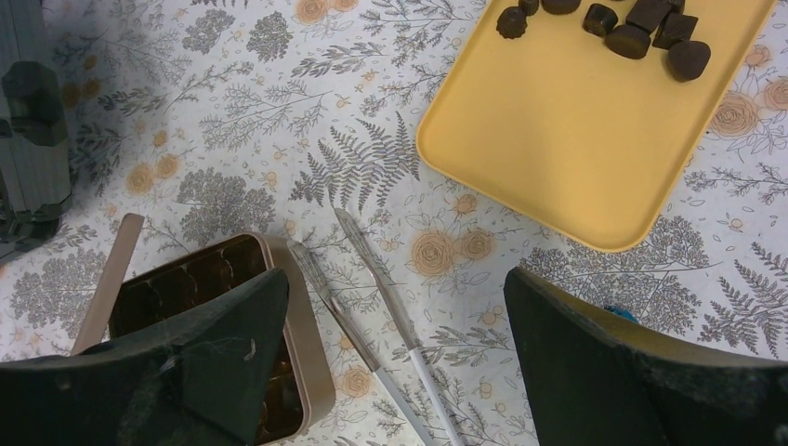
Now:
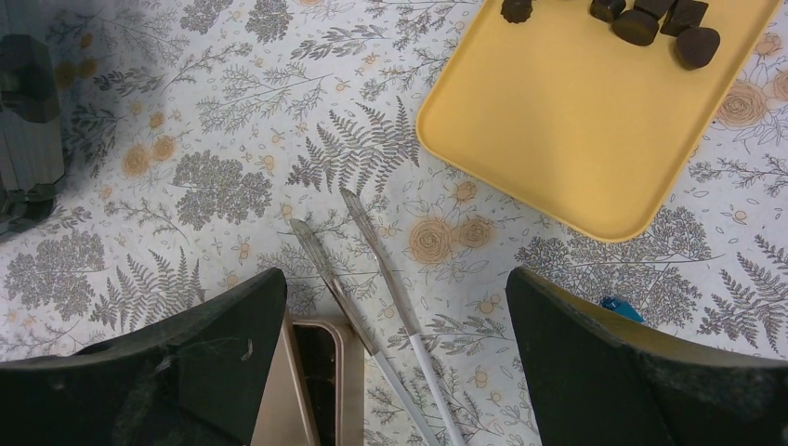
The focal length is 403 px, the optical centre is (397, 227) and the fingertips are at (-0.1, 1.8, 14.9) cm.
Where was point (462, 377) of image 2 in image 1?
[467, 388]
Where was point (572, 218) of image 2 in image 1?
[571, 229]
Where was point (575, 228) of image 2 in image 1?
[574, 238]
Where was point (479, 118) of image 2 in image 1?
[478, 132]
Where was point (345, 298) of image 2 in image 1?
[343, 315]
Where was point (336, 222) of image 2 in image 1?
[339, 237]
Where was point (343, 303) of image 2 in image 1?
[341, 320]
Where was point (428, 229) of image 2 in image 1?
[430, 242]
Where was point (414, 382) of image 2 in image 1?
[420, 394]
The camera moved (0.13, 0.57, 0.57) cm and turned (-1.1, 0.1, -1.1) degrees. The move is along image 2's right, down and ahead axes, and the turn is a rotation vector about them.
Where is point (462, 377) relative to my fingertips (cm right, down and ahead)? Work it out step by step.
Same point in image 1: (467, 388)
Lens distortion: small
Corrected for the turn = (467, 388) rotated by (1.1, -0.1, 1.1) degrees = (463, 380)
Disparity in y = 380 − 377 = 3 px, too small to triangulate
Estimated depth ≈ 35.3 cm
Right of the camera = (x − centre x) × depth ÷ focal length = (462 − 397) × 35.3 ÷ 403 = 5.7 cm
Down from the camera = (y − centre y) × depth ÷ focal length = (377 − 227) × 35.3 ÷ 403 = 13.1 cm
From the fingertips = (right, down, depth) − fingertips = (5.7, 13.1, 35.3) − (-0.1, 1.8, 14.9) = (5.8, 11.3, 20.4) cm
Between the fingers? no
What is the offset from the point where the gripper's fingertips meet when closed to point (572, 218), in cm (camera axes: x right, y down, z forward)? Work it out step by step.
Same point in image 1: (571, 229)
Lens distortion: small
Corrected for the turn = (571, 229) rotated by (1.1, -0.1, 1.1) degrees = (570, 225)
Disparity in y = 225 − 218 = 7 px, too small to triangulate
Estimated depth ≈ 34.5 cm
Right of the camera = (x − centre x) × depth ÷ focal length = (572 − 397) × 34.5 ÷ 403 = 15.0 cm
Down from the camera = (y − centre y) × depth ÷ focal length = (218 − 227) × 34.5 ÷ 403 = -0.8 cm
From the fingertips = (right, down, depth) − fingertips = (15.0, -0.8, 34.5) − (-0.1, 1.8, 14.9) = (15.1, -2.6, 19.6) cm
Between the fingers? no
